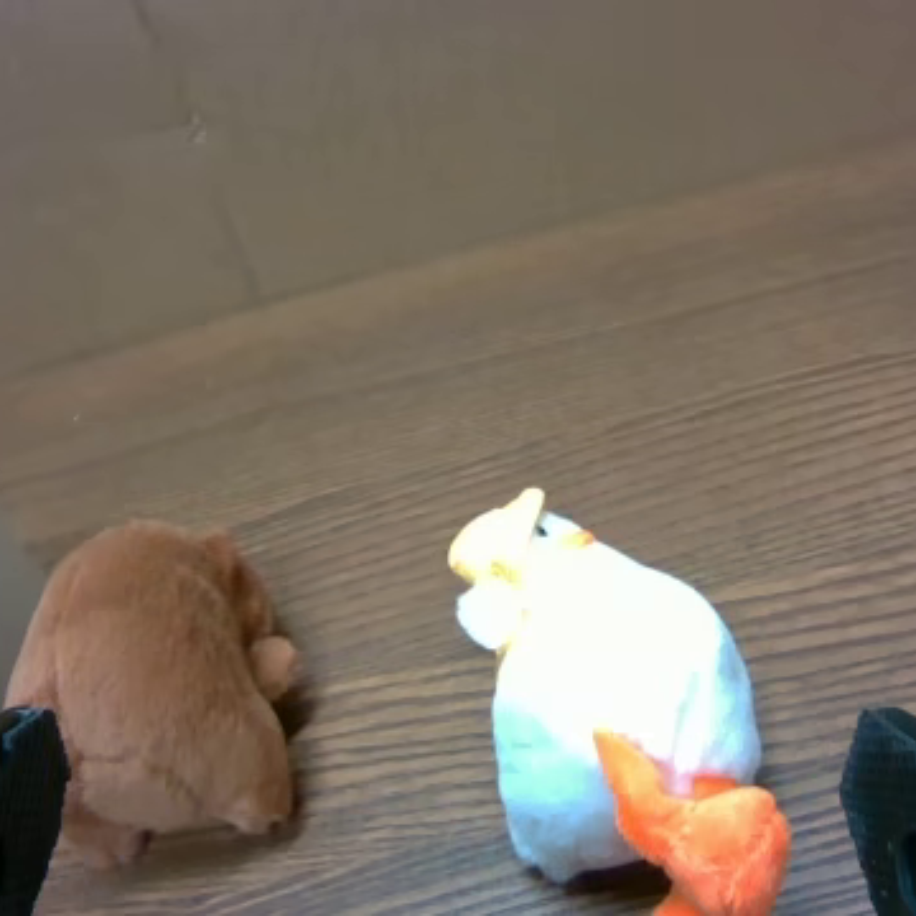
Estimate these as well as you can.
<question>After rotating the image 360 degrees, does the brown toy seen at (159, 665) appear to the left of the white duck plush seen at (606, 634)?
Options: yes | no</question>
<answer>yes</answer>
<question>Which side of the white duck plush seen at (606, 634) is the inner side, facing the brown toy seen at (159, 665), in the image, right or left?
Options: right | left</question>
<answer>left</answer>
